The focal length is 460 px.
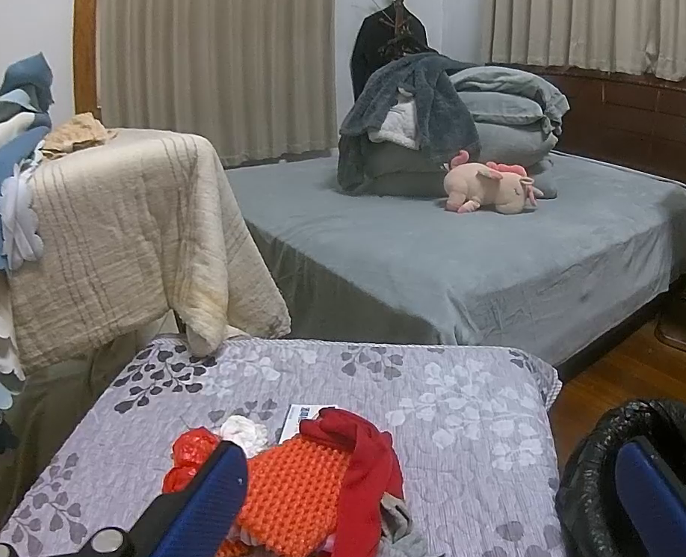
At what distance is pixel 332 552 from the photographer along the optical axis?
0.950ft

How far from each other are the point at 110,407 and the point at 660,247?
1.713m

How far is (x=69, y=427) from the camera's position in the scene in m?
1.233

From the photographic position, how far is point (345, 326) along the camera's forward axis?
1.081 metres

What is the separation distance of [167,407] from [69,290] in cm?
23.3

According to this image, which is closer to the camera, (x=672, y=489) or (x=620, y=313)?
(x=672, y=489)

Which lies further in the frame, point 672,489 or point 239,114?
point 239,114

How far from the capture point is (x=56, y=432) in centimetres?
121.2

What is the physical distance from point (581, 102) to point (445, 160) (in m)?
1.492

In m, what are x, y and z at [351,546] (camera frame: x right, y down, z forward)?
(-0.001, 0.192, 0.292)

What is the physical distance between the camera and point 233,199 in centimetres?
73.2

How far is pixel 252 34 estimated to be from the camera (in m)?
2.411

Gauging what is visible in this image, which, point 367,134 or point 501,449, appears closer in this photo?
point 501,449

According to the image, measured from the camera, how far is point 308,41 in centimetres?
261.0

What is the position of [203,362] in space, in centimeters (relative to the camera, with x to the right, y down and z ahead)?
(-20.4, 11.6, 63.2)

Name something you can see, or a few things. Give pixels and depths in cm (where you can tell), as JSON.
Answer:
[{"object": "grey cover", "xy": [470, 249], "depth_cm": 104.6}, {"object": "pink plush pig", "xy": [492, 186], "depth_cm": 134.9}, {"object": "red cloth", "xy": [365, 488], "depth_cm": 33.1}, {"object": "card", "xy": [304, 415]}, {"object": "floral grey quilt", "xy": [432, 399], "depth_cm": 52.2}, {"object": "white wad", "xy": [245, 429], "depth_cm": 45.5}]

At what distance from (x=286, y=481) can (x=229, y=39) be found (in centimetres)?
260.4

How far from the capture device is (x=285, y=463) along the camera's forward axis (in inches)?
14.11
